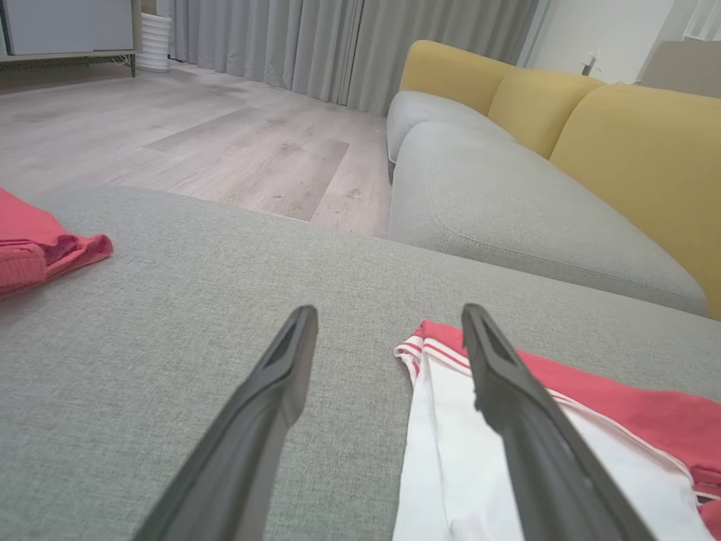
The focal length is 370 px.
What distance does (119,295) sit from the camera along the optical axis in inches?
9.58

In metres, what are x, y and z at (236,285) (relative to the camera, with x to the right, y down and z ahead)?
(-0.089, 0.011, 0.274)

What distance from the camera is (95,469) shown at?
0.505 ft

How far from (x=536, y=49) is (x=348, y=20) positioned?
1.535m

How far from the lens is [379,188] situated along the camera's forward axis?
5.525 ft

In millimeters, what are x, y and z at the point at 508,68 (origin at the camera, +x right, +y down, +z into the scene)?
(990, -1363, 2430)

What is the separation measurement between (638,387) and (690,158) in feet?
2.781

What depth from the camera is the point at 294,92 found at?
3324mm

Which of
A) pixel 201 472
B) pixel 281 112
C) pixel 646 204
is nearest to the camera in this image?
pixel 201 472

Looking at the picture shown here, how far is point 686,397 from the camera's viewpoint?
22.3 centimetres

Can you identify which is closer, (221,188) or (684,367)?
(684,367)

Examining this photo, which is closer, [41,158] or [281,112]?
[41,158]

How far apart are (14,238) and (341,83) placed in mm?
3511

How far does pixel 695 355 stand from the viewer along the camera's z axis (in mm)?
317

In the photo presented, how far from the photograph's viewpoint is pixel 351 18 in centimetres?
310.1

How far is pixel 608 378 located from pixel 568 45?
271.5cm

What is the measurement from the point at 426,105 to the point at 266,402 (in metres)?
2.058

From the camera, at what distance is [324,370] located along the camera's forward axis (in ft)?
0.714

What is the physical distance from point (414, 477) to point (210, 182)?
1.365 metres

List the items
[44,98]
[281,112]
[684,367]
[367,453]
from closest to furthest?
1. [367,453]
2. [684,367]
3. [44,98]
4. [281,112]

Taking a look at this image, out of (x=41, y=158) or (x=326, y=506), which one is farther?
(x=41, y=158)

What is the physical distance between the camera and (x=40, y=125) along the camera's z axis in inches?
56.49

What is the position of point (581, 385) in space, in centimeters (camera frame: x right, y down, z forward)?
(14.5, 7.5, 22.6)
